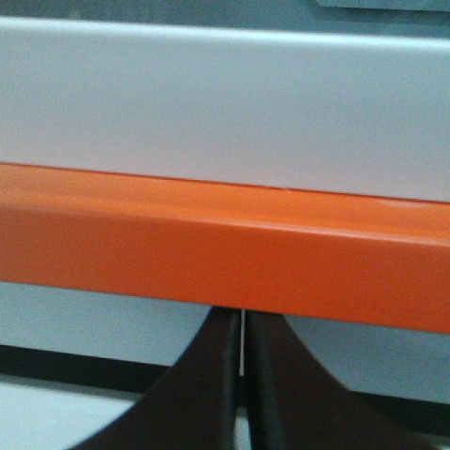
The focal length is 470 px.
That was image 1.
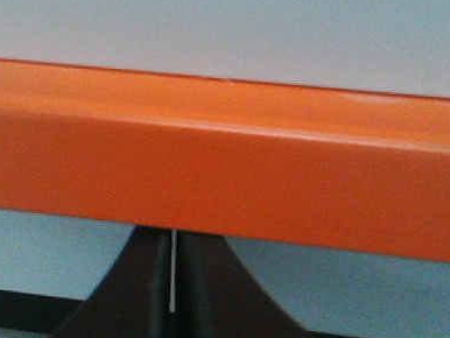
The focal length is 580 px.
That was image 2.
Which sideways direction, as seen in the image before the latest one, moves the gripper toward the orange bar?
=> right
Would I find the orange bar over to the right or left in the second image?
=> right
